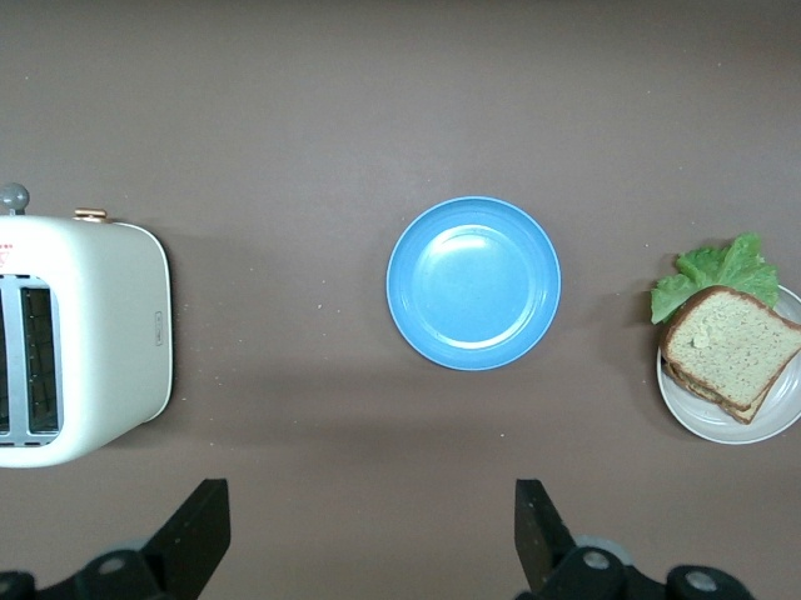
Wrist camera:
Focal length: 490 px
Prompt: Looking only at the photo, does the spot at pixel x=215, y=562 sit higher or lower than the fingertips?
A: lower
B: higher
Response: A

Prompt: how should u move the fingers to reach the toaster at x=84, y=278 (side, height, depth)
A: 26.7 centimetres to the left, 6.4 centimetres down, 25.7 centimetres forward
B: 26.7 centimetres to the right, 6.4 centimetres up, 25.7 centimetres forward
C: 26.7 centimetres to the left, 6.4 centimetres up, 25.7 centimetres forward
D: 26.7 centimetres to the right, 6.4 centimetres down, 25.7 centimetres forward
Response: C

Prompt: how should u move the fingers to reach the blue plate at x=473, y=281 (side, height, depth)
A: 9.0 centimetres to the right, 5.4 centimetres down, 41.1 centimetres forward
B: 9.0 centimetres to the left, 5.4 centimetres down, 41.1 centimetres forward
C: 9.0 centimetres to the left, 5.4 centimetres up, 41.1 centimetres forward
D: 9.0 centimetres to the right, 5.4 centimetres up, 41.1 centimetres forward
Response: D

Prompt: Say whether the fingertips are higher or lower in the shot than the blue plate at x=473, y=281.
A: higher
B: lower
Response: B

